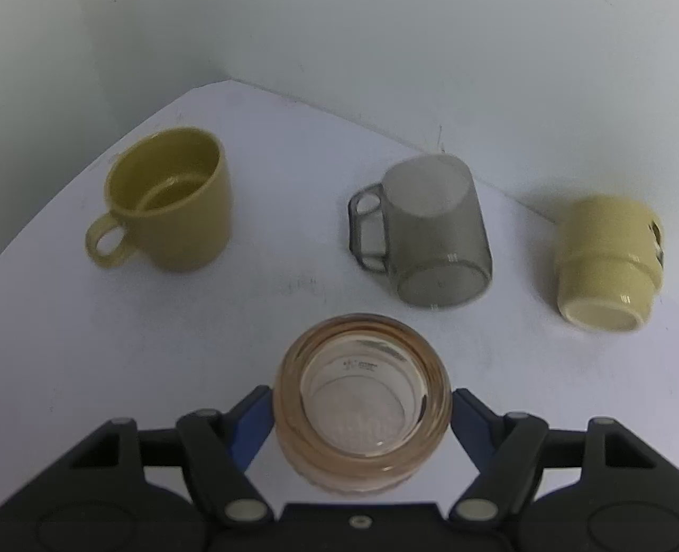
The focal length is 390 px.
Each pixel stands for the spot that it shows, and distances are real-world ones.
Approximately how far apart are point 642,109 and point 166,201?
0.344 meters

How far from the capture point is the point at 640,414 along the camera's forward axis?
8.77 inches

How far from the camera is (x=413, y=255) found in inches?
9.45

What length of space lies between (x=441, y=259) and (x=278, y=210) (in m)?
0.146

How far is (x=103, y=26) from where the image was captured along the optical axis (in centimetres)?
40.0

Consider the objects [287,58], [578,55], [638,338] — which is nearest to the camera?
[578,55]

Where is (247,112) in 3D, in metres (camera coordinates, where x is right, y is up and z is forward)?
(-0.101, 0.177, 0.392)

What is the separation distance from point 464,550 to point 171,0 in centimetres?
49.7

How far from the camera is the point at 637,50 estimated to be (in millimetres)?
170

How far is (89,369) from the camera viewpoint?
227 millimetres

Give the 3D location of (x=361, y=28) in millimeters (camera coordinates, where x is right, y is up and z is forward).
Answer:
(15, 204, 275)

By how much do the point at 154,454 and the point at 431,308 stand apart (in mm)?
212

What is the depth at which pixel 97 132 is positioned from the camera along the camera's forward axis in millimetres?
609

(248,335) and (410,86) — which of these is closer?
(248,335)

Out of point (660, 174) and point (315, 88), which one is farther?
point (315, 88)

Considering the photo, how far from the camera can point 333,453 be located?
0.111 metres

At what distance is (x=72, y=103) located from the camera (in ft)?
1.873

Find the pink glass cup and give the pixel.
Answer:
(363, 400)
